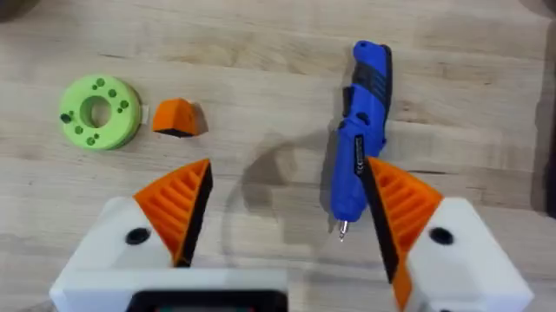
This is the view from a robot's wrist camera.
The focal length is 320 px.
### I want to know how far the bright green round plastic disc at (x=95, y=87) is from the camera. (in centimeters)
37.3 cm

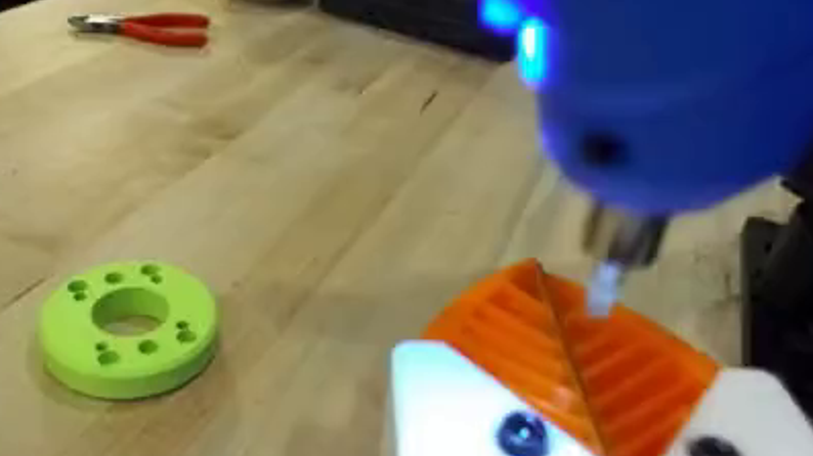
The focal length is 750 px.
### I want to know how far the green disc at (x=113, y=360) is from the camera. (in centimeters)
35.9 cm

